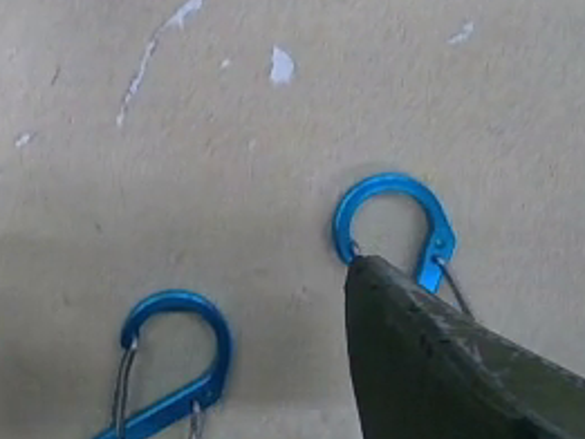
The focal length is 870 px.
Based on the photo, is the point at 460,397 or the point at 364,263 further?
the point at 364,263

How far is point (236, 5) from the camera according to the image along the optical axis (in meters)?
0.171

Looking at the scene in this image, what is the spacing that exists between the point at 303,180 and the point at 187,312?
0.116 feet

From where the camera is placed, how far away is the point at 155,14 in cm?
16.9

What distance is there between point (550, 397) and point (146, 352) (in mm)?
101

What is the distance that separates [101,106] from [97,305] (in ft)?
0.132

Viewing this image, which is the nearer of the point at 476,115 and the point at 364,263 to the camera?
the point at 364,263

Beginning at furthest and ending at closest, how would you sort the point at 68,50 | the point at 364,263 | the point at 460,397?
the point at 68,50 > the point at 364,263 > the point at 460,397

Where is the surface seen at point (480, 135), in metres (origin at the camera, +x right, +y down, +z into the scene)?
(0.038, -0.017, 0.182)

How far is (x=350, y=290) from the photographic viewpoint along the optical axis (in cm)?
14.9

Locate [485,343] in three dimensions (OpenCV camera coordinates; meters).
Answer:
(0.022, 0.014, 0.108)

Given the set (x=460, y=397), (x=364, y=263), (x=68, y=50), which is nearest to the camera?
(x=460, y=397)

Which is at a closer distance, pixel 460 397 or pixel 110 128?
pixel 460 397

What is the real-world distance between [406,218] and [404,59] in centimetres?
3.2

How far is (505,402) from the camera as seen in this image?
9.0cm

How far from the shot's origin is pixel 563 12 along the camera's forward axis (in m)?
0.181

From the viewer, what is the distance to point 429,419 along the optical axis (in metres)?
0.106

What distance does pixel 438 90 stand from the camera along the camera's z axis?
0.588 ft

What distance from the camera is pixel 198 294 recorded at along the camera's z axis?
175 millimetres

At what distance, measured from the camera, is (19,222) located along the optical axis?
170 mm

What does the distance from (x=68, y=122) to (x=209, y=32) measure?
0.110ft

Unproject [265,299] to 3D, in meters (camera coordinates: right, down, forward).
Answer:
(-0.006, 0.016, 0.179)

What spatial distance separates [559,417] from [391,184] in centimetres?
9.2
